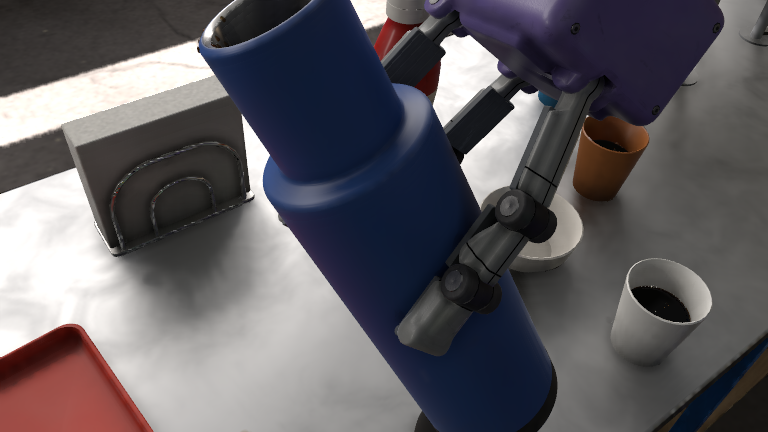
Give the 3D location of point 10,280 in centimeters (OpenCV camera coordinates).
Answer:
(-33.5, 5.8, 59.9)

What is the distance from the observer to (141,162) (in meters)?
0.585

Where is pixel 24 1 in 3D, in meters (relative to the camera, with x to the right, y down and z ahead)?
(-1.439, -0.859, 2.672)

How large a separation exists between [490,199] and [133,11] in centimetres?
243.0

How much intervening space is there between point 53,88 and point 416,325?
2367 millimetres

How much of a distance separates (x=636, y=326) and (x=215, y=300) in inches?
14.16

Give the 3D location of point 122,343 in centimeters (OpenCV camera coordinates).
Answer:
(-21.9, 10.7, 56.0)

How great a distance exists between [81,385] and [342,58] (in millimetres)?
421

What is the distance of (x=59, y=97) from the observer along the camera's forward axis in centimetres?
224.9

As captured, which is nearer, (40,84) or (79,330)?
(79,330)

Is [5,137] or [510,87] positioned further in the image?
[5,137]

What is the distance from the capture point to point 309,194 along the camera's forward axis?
9.73 inches

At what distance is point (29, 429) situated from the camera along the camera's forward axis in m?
0.499

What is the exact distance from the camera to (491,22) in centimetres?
26.5

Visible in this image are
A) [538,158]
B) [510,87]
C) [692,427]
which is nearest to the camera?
[538,158]

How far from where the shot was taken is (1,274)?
23.73 inches

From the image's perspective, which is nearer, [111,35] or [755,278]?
[755,278]

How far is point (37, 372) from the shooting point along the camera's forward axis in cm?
53.2

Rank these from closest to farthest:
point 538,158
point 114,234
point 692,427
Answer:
1. point 538,158
2. point 114,234
3. point 692,427

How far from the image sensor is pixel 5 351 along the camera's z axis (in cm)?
54.8

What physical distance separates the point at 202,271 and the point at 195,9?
7.698 feet

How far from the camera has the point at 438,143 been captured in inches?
10.04

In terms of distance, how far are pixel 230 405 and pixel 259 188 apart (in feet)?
0.819
